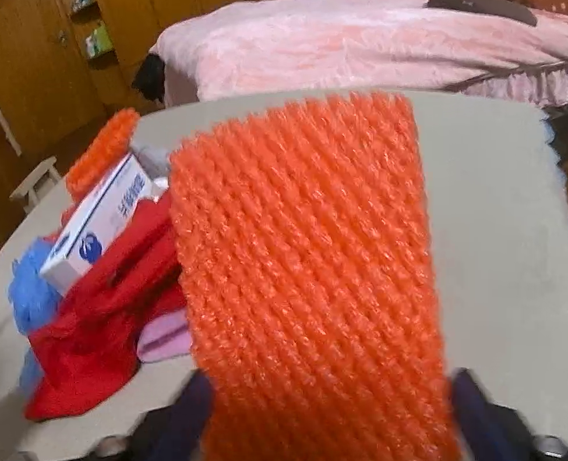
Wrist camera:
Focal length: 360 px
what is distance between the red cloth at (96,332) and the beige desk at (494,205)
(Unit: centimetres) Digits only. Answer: 23.5
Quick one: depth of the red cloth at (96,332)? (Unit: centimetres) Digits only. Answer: 15.4
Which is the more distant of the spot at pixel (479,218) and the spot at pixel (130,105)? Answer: spot at pixel (130,105)
